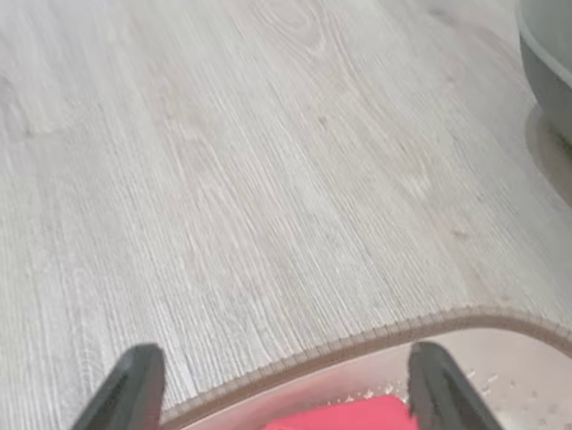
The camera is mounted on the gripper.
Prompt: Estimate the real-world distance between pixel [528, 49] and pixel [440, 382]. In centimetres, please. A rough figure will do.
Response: 53 cm

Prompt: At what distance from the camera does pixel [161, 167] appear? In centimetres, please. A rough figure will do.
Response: 64 cm

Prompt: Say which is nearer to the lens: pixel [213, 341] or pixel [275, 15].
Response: pixel [213, 341]

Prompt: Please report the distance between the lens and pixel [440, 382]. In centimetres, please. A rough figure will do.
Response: 10 cm

